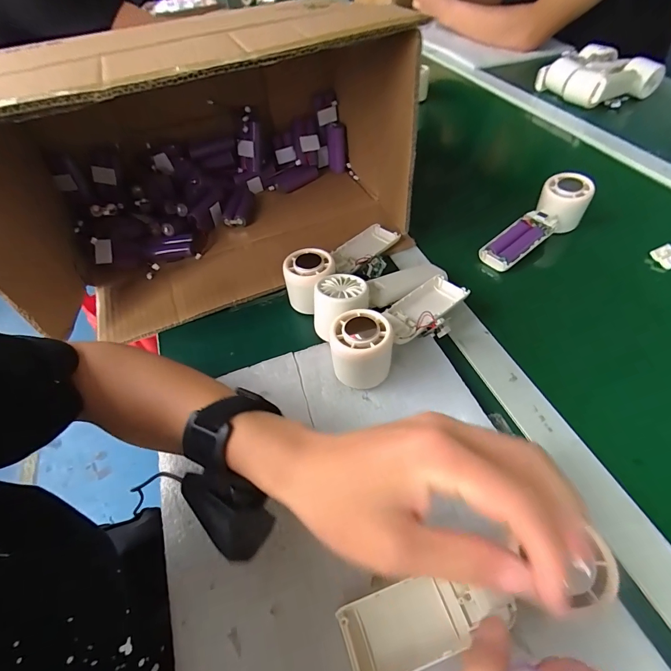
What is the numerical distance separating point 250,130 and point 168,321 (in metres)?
0.290

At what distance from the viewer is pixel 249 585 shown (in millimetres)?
258

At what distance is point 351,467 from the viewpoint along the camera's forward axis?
16.7cm

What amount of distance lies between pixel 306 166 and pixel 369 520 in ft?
1.750

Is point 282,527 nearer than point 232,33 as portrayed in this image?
Yes

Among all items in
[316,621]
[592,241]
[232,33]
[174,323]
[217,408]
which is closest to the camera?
[217,408]

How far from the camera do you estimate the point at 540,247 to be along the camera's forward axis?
0.494 m

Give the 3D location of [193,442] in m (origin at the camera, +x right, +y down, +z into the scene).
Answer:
(-0.085, 0.064, 0.219)

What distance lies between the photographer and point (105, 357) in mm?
279

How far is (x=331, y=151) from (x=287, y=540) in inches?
21.69

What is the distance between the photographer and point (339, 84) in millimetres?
511

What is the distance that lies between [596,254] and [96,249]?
63.6cm

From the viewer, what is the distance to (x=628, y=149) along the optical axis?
0.606 meters

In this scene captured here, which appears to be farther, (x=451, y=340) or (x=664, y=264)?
(x=664, y=264)

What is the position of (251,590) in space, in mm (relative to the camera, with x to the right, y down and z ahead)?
(-59, 179, 256)

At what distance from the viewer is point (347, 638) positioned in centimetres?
22.8

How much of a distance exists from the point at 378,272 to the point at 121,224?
34.4cm

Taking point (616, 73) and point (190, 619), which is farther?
point (616, 73)

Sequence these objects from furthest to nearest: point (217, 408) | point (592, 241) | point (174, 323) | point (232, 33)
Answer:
point (592, 241) → point (174, 323) → point (232, 33) → point (217, 408)

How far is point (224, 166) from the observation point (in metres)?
0.532

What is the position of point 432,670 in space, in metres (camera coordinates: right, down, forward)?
(0.060, 0.207, 0.225)

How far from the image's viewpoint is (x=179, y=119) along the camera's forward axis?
1.672 feet

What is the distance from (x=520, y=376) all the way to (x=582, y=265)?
22.0 cm
